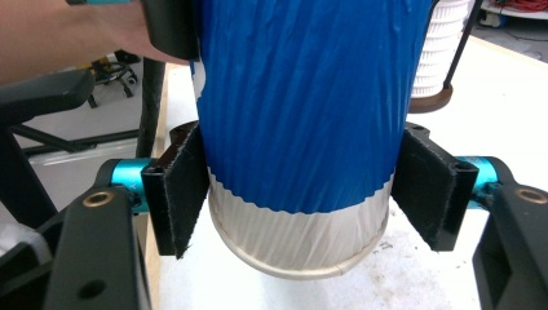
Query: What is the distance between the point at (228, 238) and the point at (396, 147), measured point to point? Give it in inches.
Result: 2.5
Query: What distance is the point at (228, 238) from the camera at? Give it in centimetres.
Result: 9.8
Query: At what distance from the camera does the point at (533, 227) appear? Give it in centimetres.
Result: 5.8
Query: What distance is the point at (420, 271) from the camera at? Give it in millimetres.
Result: 188
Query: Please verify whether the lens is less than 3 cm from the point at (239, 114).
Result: No.
